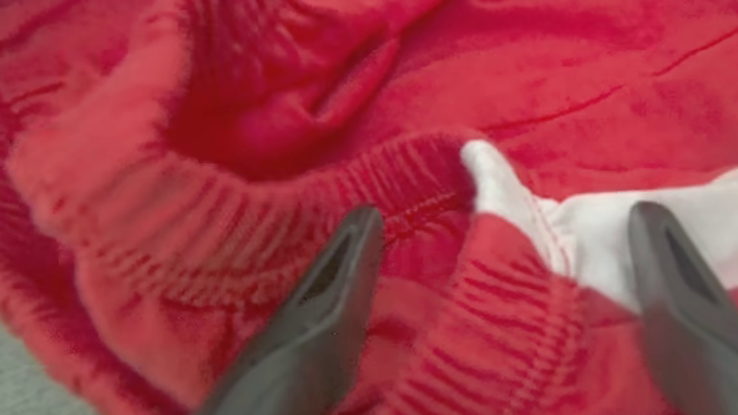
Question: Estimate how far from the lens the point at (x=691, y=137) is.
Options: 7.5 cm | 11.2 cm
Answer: 11.2 cm

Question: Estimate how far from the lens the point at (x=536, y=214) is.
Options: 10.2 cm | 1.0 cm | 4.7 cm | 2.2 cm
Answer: 10.2 cm

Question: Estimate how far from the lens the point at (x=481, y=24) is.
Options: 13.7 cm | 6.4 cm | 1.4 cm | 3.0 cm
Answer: 13.7 cm

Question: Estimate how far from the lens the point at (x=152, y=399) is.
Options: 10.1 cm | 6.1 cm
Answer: 10.1 cm

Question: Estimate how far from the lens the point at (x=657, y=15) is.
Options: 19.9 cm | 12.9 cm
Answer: 12.9 cm

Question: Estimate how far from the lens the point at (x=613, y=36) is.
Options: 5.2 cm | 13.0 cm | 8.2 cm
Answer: 13.0 cm

